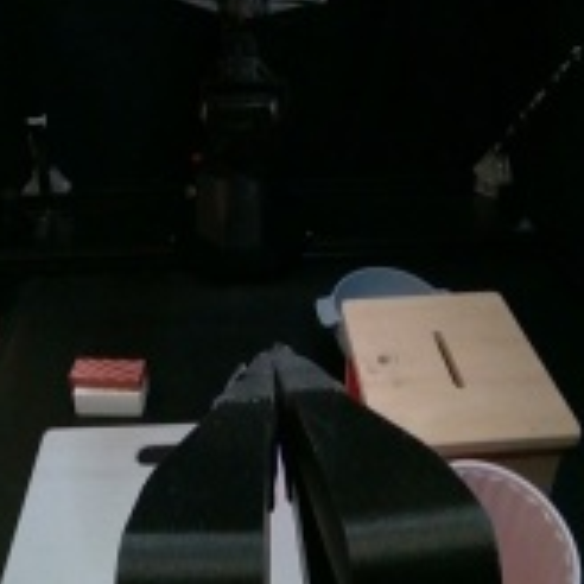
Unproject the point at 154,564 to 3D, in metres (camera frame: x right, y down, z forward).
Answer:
(-0.018, 0.026, 0.070)

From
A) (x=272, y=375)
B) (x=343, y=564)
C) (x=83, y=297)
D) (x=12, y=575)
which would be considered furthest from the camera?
(x=83, y=297)

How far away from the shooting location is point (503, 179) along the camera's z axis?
3.047 ft

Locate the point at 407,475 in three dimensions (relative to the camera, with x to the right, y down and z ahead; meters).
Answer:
(0.017, 0.021, 0.085)

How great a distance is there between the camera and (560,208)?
81.0 centimetres

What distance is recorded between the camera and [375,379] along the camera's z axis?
1.473ft

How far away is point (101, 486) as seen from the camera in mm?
493

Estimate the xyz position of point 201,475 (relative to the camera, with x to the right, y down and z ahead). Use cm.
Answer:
(-1.4, 2.2, 8.6)

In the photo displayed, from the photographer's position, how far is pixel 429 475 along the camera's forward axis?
8.5 centimetres

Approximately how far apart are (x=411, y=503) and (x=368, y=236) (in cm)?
76.5

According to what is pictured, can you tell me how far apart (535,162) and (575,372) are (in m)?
0.311

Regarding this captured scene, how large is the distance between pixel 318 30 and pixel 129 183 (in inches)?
13.73

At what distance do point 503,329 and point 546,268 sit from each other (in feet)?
1.157

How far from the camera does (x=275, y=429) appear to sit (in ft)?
0.388

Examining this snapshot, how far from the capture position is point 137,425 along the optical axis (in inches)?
21.67

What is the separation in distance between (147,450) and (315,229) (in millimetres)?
404

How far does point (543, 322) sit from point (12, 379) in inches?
24.95

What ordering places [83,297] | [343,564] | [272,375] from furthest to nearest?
1. [83,297]
2. [272,375]
3. [343,564]

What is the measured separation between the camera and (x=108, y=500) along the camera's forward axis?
481 mm

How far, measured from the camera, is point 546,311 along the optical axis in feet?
2.405

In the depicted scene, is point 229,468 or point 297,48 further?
point 297,48

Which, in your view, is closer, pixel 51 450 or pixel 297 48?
pixel 51 450

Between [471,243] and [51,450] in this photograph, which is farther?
[471,243]
